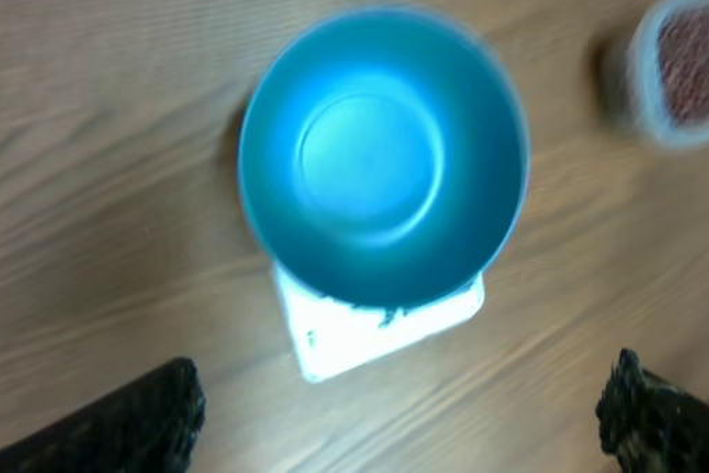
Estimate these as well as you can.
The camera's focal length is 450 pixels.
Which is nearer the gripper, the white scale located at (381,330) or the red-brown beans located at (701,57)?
the white scale
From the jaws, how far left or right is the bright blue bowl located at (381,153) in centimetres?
left: 2.0 centimeters
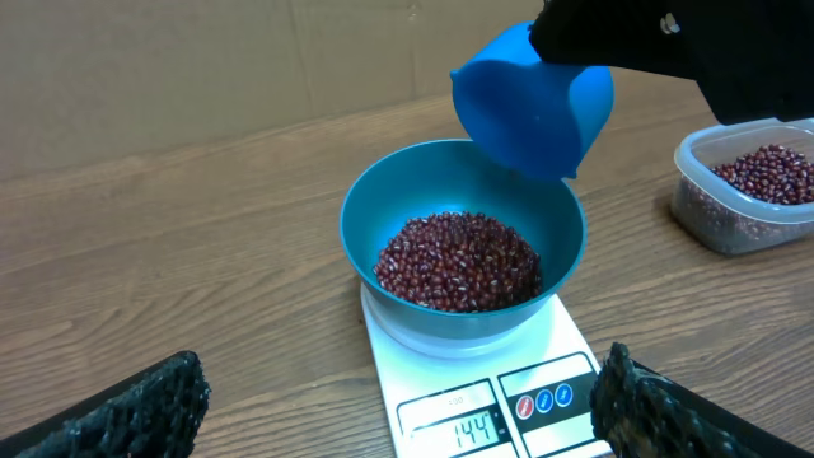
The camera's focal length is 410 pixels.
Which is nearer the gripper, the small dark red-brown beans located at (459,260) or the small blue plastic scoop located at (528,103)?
the small blue plastic scoop
